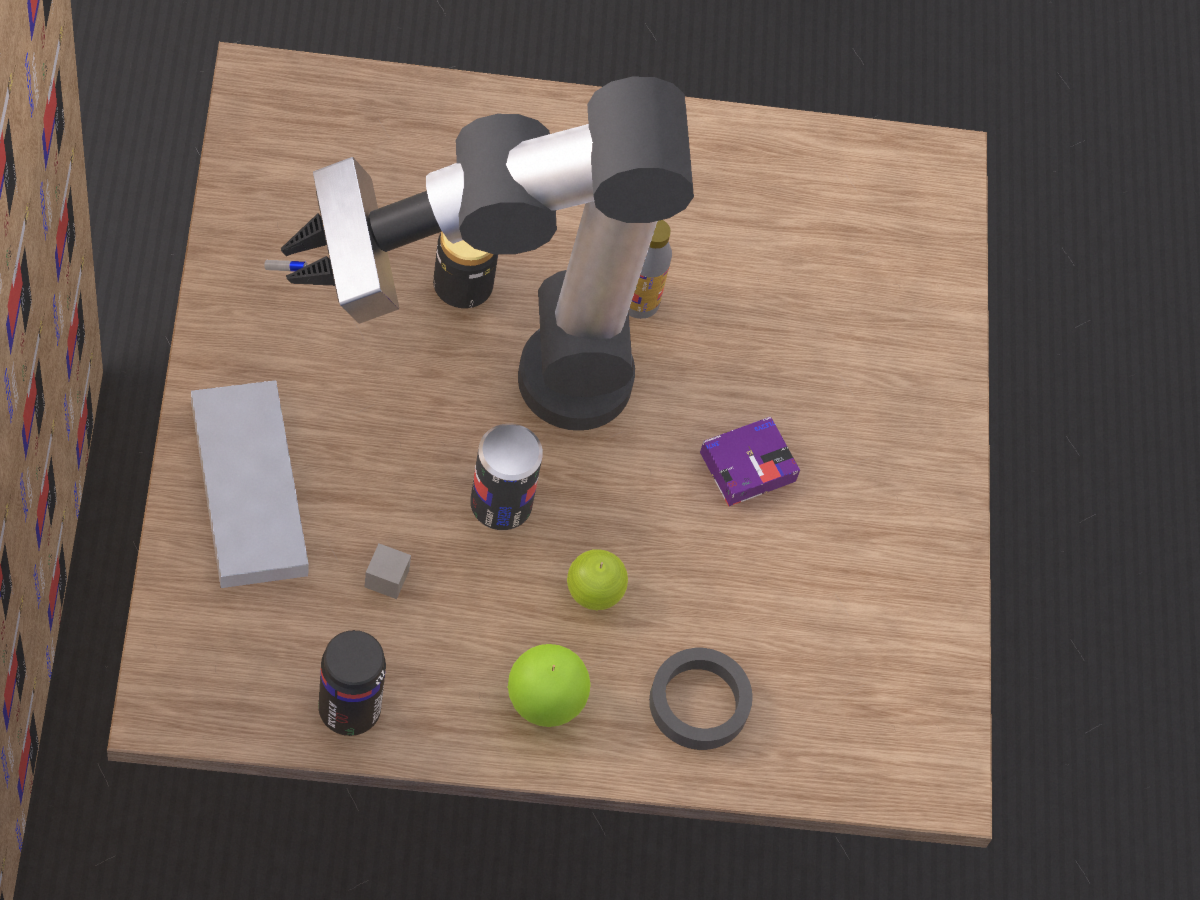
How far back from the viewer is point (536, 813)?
3.648m

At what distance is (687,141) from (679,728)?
606 millimetres

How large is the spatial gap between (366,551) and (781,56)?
64.88 inches

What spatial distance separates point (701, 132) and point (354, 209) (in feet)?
1.940

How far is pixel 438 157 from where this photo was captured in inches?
123.48

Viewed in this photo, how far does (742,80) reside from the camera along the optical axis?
13.952 feet

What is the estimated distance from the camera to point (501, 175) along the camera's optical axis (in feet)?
8.779

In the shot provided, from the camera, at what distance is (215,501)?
9.411 ft

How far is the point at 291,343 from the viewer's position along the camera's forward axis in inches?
118.12

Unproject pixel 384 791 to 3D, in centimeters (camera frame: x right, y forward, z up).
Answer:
(-28.3, 363.9, -44.8)

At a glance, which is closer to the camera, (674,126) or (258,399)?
(674,126)

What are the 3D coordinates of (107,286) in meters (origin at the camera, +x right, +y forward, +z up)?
(-0.702, 3.953, 0.233)

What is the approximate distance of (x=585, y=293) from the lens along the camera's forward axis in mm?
2800

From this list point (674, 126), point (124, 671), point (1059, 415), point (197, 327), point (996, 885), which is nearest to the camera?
point (674, 126)

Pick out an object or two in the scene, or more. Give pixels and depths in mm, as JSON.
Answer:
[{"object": "battery", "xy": [284, 265], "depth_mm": 2770}, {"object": "box", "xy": [249, 484], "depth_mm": 2882}]

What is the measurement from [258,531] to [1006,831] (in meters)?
1.309

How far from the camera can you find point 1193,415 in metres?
4.058

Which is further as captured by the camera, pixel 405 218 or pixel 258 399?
pixel 258 399
